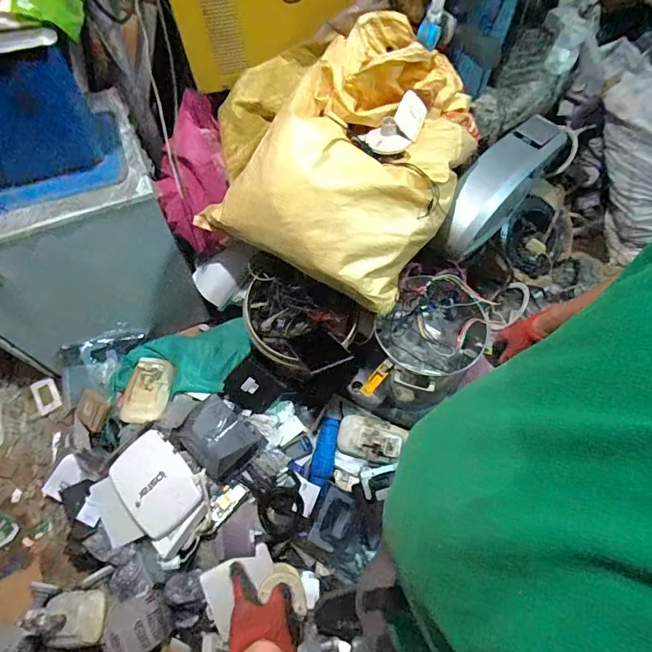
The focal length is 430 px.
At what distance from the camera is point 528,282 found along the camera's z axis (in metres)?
1.51

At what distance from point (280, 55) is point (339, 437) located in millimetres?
1029

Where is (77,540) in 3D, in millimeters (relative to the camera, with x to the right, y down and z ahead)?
(-661, 574, 1129)

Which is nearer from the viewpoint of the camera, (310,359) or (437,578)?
(437,578)

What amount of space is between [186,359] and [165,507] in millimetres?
413

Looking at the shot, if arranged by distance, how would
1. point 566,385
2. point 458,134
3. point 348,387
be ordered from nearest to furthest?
1. point 566,385
2. point 458,134
3. point 348,387

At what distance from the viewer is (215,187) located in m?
1.15

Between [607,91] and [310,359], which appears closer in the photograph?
[310,359]

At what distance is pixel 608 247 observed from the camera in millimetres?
1697

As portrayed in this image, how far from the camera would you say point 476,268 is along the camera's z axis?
144.6cm

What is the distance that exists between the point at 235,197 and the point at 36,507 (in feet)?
3.54

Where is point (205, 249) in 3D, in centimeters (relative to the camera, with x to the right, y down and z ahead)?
(-33.9, -21.2, 122.5)

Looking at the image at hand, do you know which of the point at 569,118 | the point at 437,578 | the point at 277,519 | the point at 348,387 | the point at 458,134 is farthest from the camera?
the point at 569,118

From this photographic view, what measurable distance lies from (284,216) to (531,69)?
93.5 centimetres

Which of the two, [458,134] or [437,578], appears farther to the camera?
[458,134]

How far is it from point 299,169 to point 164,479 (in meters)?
0.81

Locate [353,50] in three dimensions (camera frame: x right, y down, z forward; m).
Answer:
(0.060, -0.599, 0.963)

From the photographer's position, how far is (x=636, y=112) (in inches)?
51.83

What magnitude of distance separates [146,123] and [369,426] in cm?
102.0

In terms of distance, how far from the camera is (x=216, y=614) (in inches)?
41.98

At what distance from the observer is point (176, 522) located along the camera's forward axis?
1069 mm

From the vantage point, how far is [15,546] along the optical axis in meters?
1.20

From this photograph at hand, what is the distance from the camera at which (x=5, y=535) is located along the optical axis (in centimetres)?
121.0
